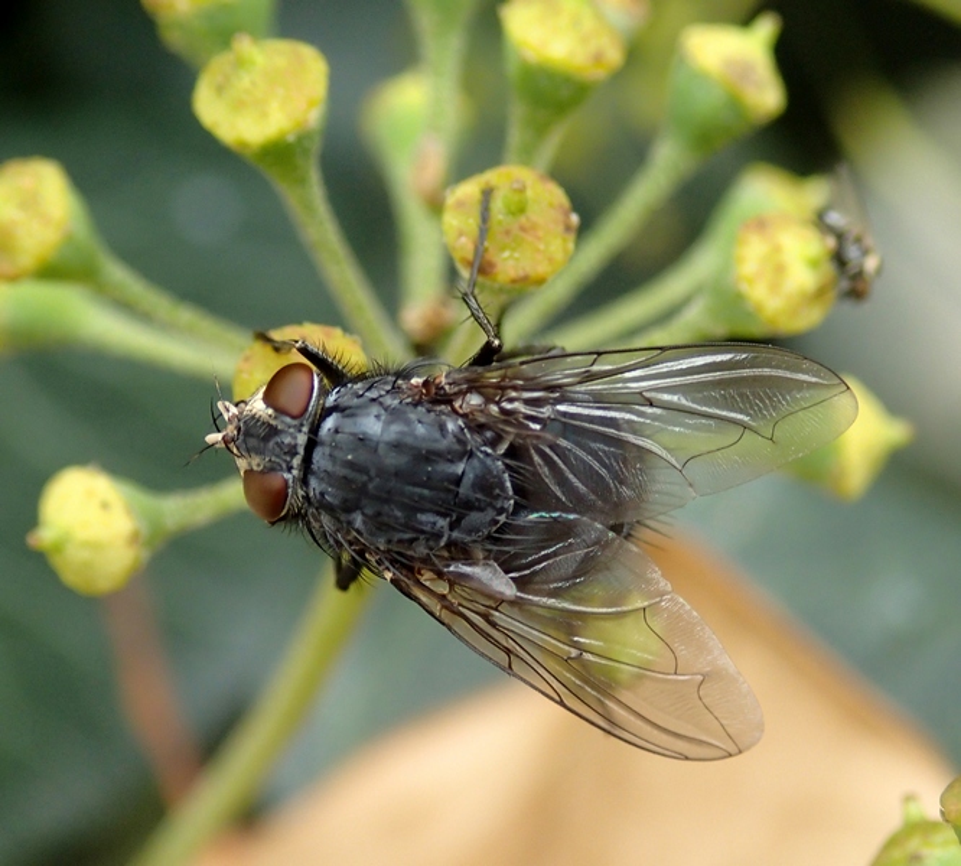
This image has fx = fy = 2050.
Estimate the distance between the camera and the ivy flower bud at column 117, row 524.
That's 4.2 cm.

How far off is the spot at column 512, row 407 from the ivy flower bud at column 117, row 524?
Straight line: 0.9 cm.

Could you estimate how far the fly at column 543, row 505 is from the camera?
Roughly 4.4 cm.

Tell me the distance from the camera to the spot at column 852, row 280.
Depth: 4.4 cm.

Tell me the distance from the camera to the spot at column 512, row 407.
Approximately 4.4 cm.

Say whether the spot at column 211, row 299 is located less than 10 cm from the camera that shot this. Answer yes or no.
Yes

how far away is the spot at column 942, row 541 from the camera in this shot
Somewhere near 5.8 cm.

